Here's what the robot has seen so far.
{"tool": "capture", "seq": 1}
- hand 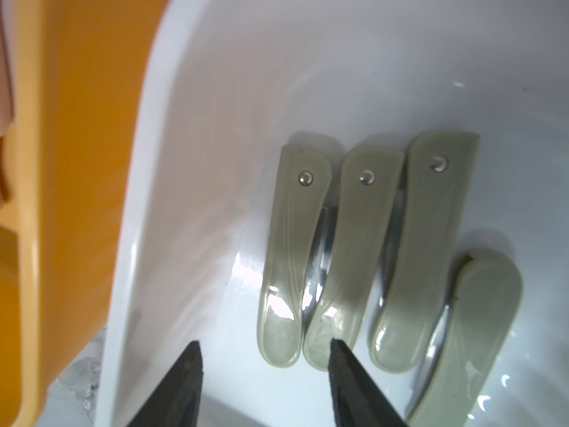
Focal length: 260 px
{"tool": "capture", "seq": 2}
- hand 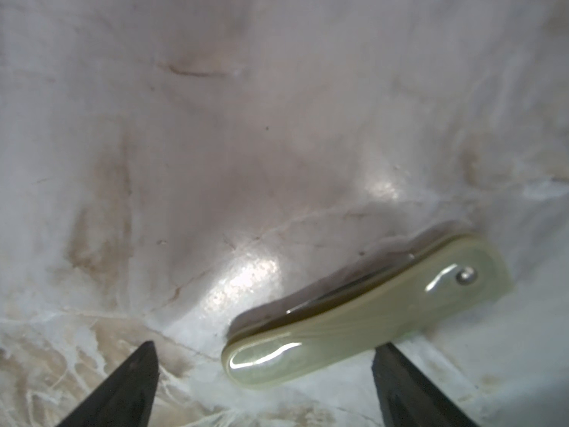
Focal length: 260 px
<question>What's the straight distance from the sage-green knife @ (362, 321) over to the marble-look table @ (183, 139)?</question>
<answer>Approximately 8.0 centimeters</answer>
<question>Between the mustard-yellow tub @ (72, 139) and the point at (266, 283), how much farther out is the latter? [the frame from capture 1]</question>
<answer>Approximately 5.7 centimeters</answer>
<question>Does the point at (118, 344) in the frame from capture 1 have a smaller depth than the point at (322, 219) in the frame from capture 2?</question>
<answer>Yes</answer>
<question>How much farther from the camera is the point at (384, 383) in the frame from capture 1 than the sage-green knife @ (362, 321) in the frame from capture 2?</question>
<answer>4.3 centimeters</answer>
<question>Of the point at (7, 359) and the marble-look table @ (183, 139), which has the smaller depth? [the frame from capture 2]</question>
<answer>The marble-look table @ (183, 139)</answer>
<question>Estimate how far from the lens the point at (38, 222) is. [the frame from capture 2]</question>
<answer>Approximately 8.8 centimeters</answer>
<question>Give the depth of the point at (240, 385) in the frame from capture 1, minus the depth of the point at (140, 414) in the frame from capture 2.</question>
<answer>6.6 centimeters</answer>
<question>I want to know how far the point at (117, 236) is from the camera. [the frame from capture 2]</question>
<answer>Approximately 8.9 centimeters</answer>
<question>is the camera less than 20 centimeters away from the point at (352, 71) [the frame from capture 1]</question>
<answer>Yes</answer>
